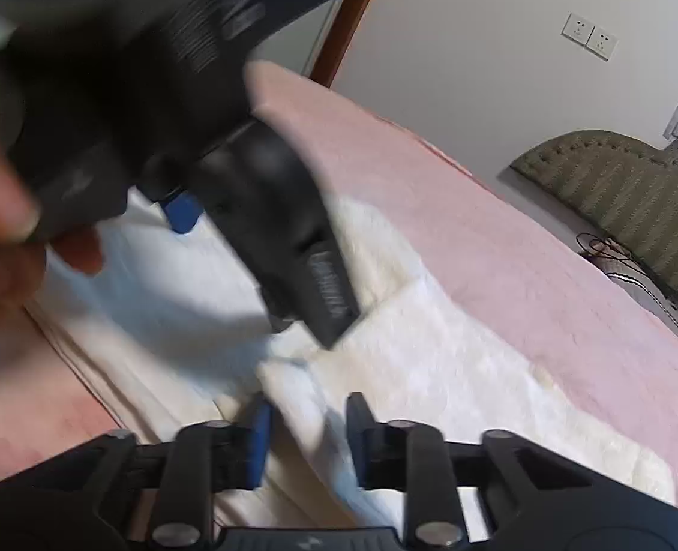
Q1. The surface at (633, 414) closer than the surface at (453, 505)? Return JSON.
A1. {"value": false}

Q2. For this image, determine the depth of the surface at (614, 541). [centimeters] Return JSON.
A2. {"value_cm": 4.8}

Q3. Between the surface at (560, 90) and the surface at (385, 206), which is further from where the shot was taken? Return JSON.
A3. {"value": "surface at (560, 90)"}

Q4. How far from the camera would you say the surface at (131, 370) is in centimeters? Return JSON.
A4. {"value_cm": 17.0}

Q5. How far is the surface at (385, 206) from the surface at (453, 505) in centimeters? Return JSON.
A5. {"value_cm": 38.8}

